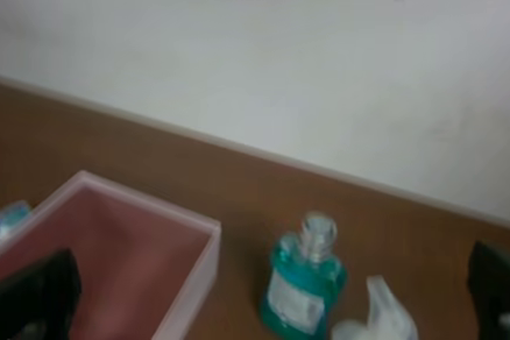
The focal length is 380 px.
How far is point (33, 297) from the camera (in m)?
0.075
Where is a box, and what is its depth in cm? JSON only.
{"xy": [142, 242], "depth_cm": 49.7}
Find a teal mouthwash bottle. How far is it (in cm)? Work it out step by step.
Position in the image: (307, 277)
Edge pixels: (273, 269), (344, 285)
Apparent span = √((344 − 273)² + (285 − 269)²) = 73 px
Actual span ≈ 6.9 cm
Depth = focal length × actual span ÷ apparent span = 380 × 6.9 ÷ 73 = 35.9 cm
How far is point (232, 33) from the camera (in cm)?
61.0
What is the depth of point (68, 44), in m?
0.716
